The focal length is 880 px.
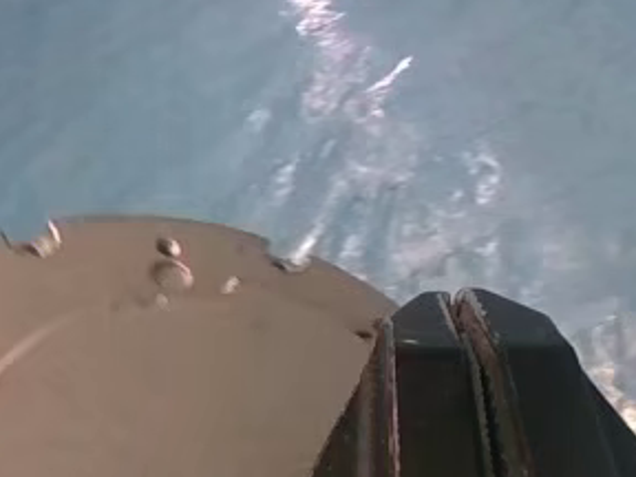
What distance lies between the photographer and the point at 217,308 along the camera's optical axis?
110mm

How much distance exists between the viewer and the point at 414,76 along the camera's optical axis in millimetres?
260

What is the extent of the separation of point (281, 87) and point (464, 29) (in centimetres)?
6.4

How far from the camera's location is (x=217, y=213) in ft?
0.848

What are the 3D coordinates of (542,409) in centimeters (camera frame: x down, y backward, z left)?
(1.4, -7.1, -1.8)

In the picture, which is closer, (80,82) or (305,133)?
(305,133)

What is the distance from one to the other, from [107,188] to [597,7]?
0.553 feet

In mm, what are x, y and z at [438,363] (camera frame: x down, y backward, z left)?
(11, -77, -11)

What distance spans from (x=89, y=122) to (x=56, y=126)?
0.020 m

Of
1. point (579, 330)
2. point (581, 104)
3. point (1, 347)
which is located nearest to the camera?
point (1, 347)

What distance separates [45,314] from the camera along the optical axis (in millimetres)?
103

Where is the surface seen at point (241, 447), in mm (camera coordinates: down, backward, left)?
(22, -95, 8)

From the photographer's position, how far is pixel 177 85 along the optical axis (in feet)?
1.064

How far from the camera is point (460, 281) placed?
0.200 meters

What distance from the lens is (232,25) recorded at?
0.334m

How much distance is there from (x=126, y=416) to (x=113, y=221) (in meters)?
0.033

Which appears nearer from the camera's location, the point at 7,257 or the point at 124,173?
the point at 7,257

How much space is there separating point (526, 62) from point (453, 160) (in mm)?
38

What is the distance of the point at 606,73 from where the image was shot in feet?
0.730

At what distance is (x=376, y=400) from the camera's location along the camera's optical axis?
76 millimetres

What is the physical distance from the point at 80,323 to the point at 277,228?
0.139 meters

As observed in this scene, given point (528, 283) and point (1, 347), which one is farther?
point (528, 283)

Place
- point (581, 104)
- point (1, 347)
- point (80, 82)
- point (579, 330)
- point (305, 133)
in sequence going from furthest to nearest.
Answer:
1. point (80, 82)
2. point (305, 133)
3. point (581, 104)
4. point (579, 330)
5. point (1, 347)
